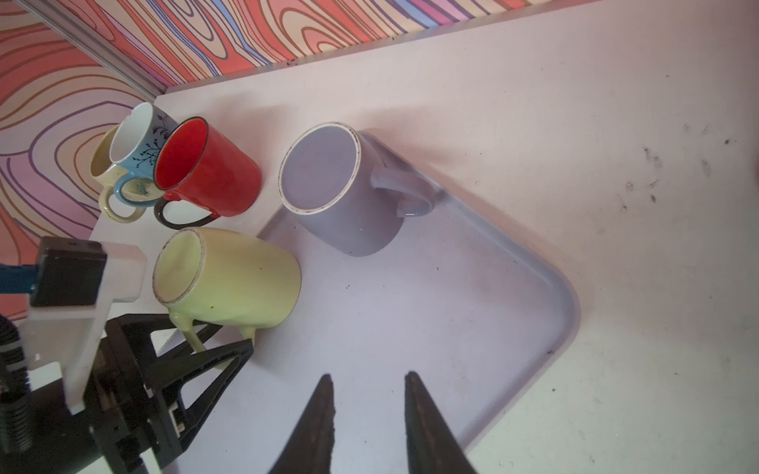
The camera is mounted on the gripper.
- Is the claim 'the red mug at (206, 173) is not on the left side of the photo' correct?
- no
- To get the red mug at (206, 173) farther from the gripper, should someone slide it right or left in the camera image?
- left
